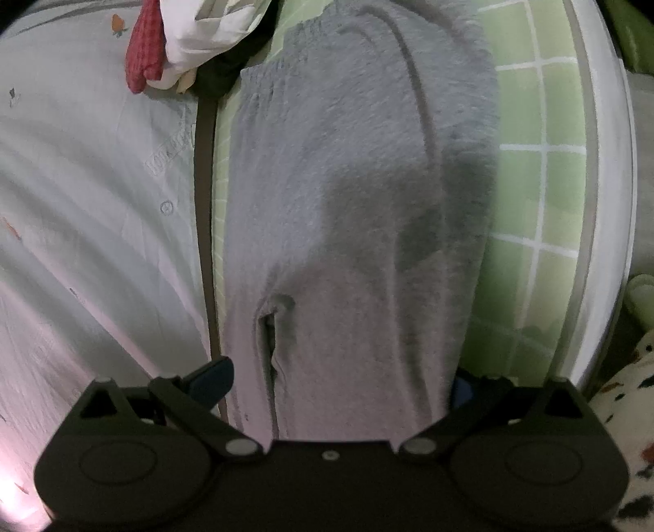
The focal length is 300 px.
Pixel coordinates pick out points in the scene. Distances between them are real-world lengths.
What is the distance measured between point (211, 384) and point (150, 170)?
0.56 m

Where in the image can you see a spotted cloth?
(630, 388)

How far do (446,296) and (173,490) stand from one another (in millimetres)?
116

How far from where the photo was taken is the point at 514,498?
0.04 meters

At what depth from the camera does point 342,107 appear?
177 millimetres

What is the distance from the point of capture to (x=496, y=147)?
3.98 inches

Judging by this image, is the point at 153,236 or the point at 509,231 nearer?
the point at 509,231

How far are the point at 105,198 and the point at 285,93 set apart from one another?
0.45 metres

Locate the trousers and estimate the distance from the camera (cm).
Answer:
(351,196), 18.4 cm

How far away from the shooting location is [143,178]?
0.48 m

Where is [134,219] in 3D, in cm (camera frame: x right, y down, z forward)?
(-39.5, -12.6, 49.7)

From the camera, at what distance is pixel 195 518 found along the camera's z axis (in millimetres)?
34

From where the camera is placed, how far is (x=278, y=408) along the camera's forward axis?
0.36 metres

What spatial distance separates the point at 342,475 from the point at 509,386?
0.06m

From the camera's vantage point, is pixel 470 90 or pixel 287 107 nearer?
pixel 470 90

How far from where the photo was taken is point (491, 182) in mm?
105

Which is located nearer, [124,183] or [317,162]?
[317,162]

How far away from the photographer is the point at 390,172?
0.15 metres

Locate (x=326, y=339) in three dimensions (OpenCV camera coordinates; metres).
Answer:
(-0.006, 0.042, 0.228)
